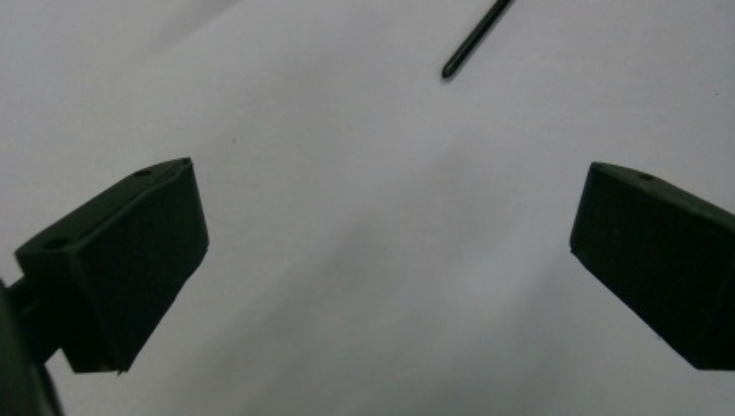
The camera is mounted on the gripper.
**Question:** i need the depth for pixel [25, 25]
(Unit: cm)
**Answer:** around 17.9 cm

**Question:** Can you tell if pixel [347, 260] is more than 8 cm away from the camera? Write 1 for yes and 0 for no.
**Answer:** 1

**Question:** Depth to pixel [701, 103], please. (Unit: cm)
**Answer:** around 16.6 cm

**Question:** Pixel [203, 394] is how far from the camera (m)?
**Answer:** around 0.132 m

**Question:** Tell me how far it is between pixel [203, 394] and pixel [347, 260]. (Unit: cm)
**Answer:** around 6.9 cm

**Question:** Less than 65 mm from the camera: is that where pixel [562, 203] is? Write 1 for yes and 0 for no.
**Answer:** 0

